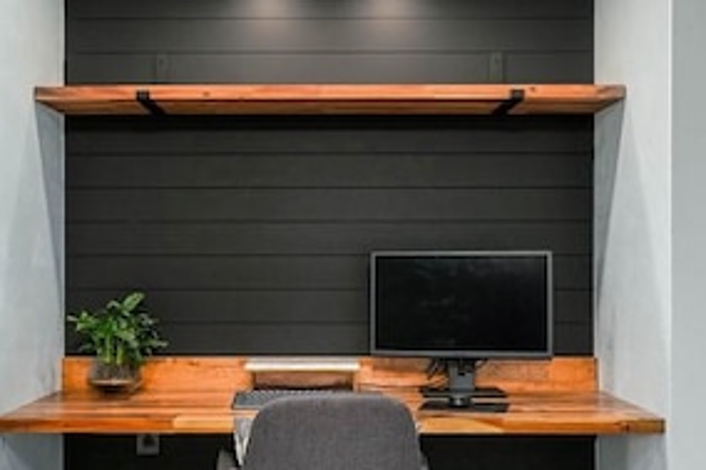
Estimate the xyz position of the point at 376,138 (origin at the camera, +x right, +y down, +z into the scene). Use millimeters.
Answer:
(85, -360, 3479)

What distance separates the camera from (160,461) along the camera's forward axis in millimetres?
3410

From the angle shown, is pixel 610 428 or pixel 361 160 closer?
pixel 610 428

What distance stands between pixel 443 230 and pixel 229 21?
112 centimetres

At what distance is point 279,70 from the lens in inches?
137

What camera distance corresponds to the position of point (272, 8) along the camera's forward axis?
3493mm

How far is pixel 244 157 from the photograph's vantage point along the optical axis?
11.4ft

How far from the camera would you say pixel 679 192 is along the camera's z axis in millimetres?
2754

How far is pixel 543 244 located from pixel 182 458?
1.57 m

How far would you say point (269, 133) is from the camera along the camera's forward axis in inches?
136

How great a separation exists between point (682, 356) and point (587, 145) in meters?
1.04

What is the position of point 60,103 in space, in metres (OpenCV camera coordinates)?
(-1.00, -0.45, 3.13)

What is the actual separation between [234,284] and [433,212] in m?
0.79

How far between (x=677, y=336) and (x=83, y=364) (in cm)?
204

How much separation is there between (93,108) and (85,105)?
0.04 meters

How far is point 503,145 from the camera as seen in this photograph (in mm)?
3486

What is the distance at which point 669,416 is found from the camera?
2.72 meters

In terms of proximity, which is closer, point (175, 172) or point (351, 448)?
point (351, 448)

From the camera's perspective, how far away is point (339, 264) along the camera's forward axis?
346cm

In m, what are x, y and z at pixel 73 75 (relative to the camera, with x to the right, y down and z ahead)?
(-1.05, -0.59, 3.44)
